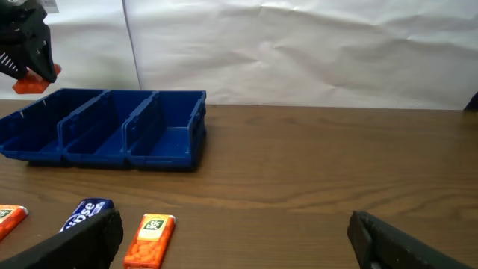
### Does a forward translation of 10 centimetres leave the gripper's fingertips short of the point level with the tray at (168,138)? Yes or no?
Yes.

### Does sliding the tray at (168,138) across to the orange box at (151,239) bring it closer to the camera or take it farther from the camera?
closer

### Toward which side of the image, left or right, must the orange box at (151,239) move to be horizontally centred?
right

